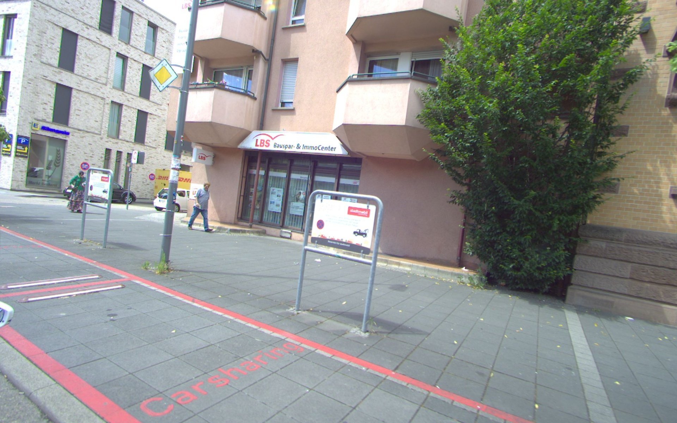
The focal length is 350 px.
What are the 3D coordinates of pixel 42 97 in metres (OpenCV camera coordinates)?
(-18.60, -7.43, 21.75)

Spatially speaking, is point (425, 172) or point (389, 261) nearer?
point (389, 261)

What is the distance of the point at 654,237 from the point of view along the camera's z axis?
6.42 meters

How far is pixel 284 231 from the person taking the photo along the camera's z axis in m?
12.4

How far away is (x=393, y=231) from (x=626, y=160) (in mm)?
5460

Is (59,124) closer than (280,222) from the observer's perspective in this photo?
No

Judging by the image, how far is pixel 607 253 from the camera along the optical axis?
6787 millimetres

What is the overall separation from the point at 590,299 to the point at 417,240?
428 cm

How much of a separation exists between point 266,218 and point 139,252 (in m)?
6.25

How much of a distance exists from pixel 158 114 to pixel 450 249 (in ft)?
90.6

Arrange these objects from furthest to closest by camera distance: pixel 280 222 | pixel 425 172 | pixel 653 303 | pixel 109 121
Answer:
pixel 109 121, pixel 280 222, pixel 425 172, pixel 653 303

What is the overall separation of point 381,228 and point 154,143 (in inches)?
1166

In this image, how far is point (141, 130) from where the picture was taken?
27639 mm

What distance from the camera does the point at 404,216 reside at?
1021 centimetres

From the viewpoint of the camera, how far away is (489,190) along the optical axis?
25.8 feet

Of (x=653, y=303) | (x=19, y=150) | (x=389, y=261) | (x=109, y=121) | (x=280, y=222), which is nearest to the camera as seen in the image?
(x=653, y=303)

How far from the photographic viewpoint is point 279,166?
1278 cm

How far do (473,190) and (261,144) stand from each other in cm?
739

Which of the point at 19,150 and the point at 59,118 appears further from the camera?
the point at 59,118

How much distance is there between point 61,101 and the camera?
22521 millimetres

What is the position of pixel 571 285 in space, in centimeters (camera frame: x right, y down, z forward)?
(563, 151, 846)

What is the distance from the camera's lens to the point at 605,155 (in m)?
6.59

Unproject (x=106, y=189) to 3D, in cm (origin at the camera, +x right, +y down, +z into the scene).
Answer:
(-507, -67, 755)
